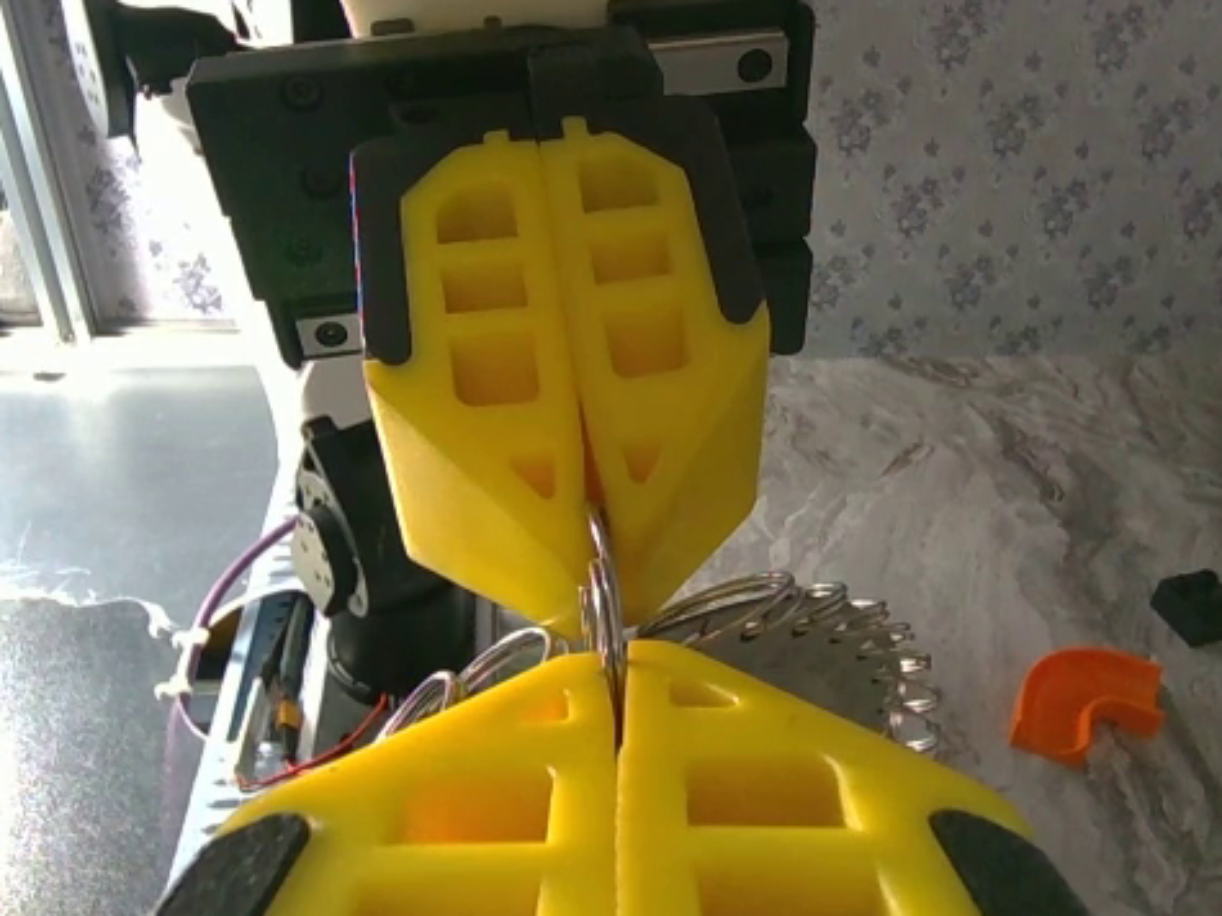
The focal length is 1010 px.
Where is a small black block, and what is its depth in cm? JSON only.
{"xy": [1194, 603], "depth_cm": 52.5}
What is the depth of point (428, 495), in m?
0.122
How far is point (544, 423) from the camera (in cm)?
11.7
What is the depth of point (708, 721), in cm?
7.6
